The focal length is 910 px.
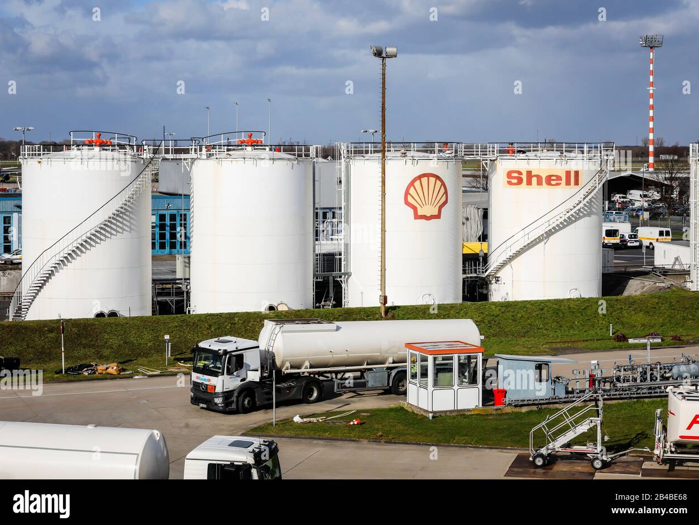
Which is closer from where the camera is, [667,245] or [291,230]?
[291,230]

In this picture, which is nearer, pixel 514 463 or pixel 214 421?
pixel 514 463

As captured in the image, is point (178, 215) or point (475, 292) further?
point (178, 215)

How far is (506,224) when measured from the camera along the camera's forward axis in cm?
5052

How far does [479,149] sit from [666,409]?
22988mm

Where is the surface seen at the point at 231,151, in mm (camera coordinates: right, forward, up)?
(-5920, 45585, 5595)

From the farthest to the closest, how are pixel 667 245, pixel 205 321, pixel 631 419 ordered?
1. pixel 667 245
2. pixel 205 321
3. pixel 631 419

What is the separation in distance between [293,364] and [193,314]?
12.8m

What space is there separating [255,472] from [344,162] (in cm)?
3227

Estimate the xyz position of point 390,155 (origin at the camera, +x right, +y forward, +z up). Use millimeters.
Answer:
(2188, 48018, 5686)

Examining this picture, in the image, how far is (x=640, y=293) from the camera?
176ft

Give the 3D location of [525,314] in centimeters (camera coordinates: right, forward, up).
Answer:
(903, 4663, -269)

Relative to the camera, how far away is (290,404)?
3226 cm

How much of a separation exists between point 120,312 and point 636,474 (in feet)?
97.3

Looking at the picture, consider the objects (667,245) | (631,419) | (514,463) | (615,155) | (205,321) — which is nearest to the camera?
(514,463)

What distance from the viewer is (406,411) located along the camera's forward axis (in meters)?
30.6

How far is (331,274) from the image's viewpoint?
49002mm

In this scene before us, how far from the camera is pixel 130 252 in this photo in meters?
46.1

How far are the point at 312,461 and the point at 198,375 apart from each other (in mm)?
7933

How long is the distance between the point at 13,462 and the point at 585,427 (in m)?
14.5

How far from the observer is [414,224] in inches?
1874

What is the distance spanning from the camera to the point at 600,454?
23.4 m

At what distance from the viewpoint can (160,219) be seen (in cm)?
7513
